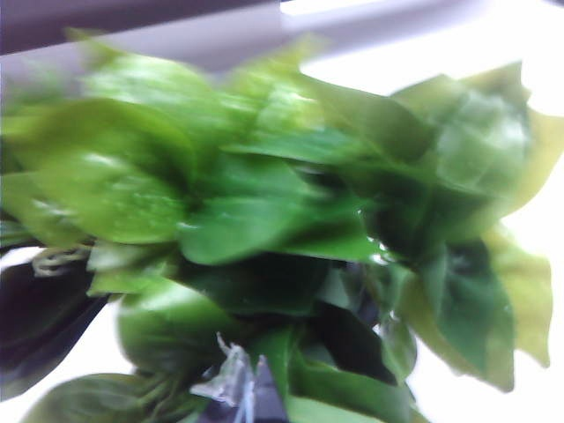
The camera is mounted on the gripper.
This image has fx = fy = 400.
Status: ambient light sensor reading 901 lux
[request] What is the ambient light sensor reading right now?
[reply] The ambient light sensor reads 901 lux.
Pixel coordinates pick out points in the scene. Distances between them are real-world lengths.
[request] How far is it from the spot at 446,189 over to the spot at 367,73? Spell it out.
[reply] Forty-two centimetres
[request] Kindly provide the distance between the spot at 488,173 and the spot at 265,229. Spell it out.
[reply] Ten centimetres
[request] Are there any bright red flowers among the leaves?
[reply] No, I don't see any red flowers among the leaves.
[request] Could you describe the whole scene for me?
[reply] Glossy green leaves fill much of the view, with some looking yellowish where the light catches them. The picture is blurry, with a very bright white background and a greyish band along the top. A frayed, pale grey-tipped object pokes up at the bottom edge.
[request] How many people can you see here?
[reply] None at all.
